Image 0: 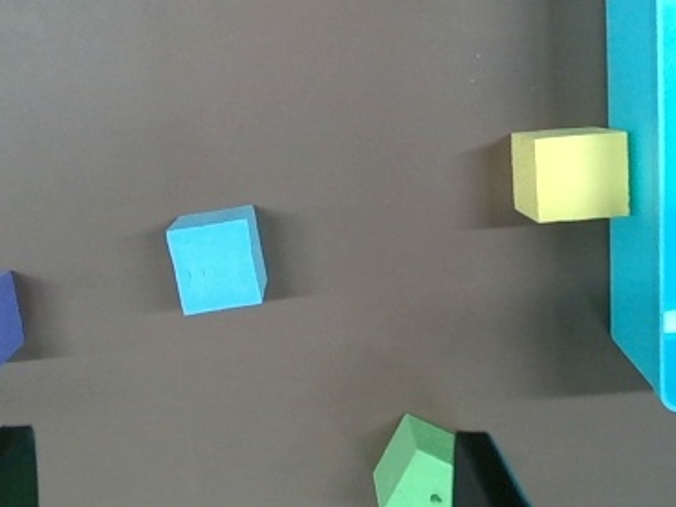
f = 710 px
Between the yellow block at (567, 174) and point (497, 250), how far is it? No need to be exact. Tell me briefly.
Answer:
Approximately 95 millimetres.
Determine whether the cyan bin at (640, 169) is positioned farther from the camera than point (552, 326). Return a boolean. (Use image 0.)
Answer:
False
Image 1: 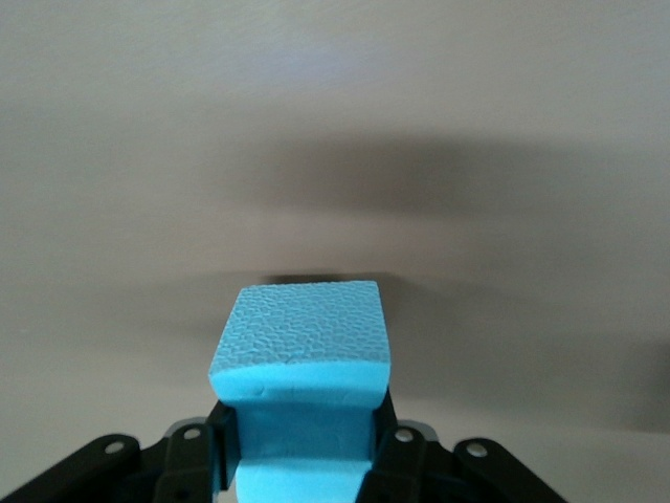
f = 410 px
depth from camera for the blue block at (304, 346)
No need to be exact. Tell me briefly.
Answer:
The camera is 136 millimetres from the blue block at (304, 346).
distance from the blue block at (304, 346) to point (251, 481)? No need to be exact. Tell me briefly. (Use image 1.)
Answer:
I'd say 54 millimetres.
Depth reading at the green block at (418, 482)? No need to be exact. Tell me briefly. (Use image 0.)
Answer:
I'd say 543 millimetres.
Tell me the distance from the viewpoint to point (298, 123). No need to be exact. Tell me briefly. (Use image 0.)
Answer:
Around 534 millimetres.
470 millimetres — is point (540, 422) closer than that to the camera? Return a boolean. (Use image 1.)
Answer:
True
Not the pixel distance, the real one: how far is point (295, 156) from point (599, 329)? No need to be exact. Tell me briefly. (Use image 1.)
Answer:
About 179 millimetres apart.
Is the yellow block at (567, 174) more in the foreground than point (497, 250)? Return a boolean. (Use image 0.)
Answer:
True
